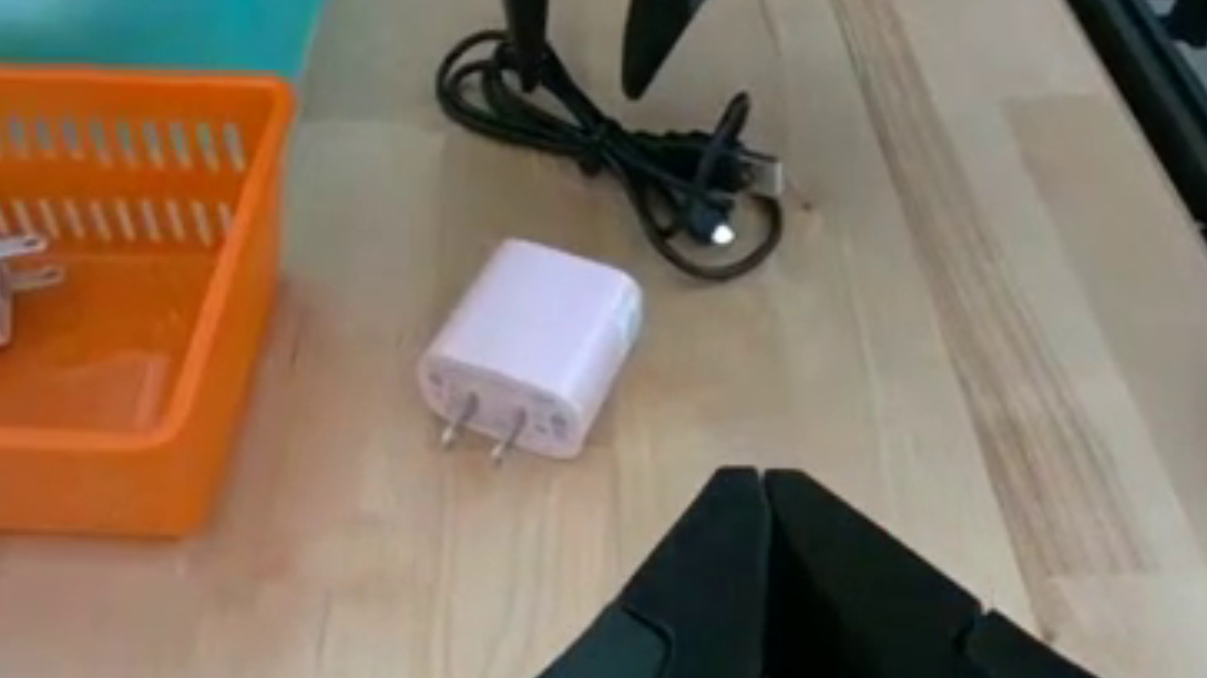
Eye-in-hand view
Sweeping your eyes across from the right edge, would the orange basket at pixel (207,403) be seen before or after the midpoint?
After.
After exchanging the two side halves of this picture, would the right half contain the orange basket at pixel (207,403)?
Yes.
